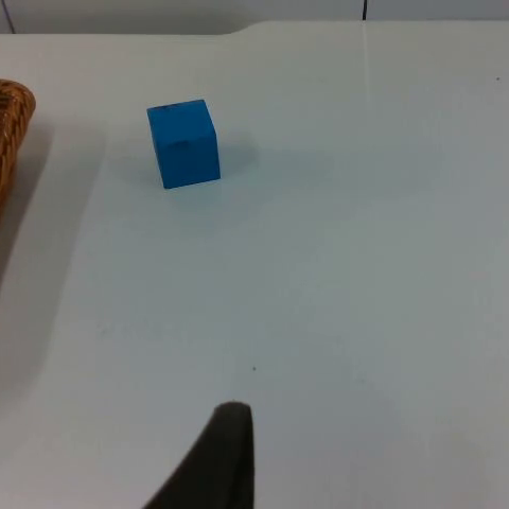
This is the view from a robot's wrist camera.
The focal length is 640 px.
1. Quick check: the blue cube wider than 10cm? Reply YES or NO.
NO
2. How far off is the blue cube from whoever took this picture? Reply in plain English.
Approximately 53.3cm.
